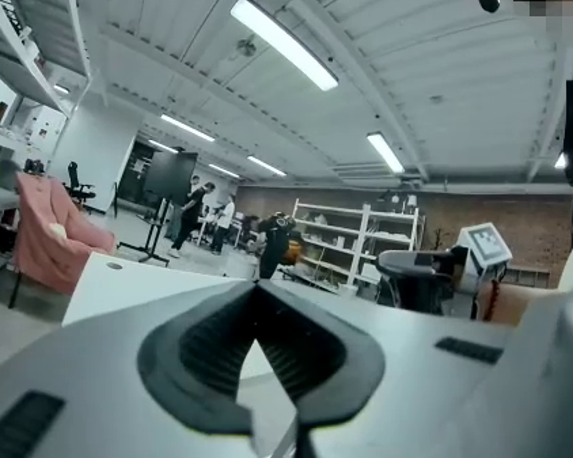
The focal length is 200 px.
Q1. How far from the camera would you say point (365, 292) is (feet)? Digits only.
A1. 13.5

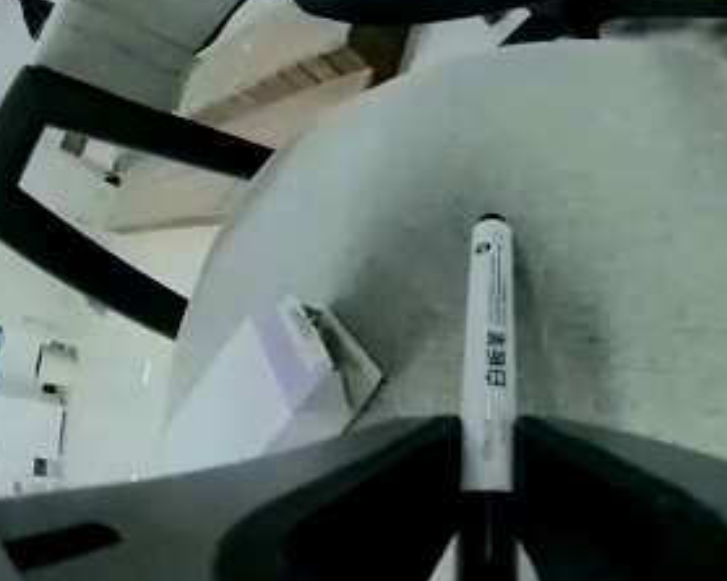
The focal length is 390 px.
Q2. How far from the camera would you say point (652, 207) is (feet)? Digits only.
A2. 0.4

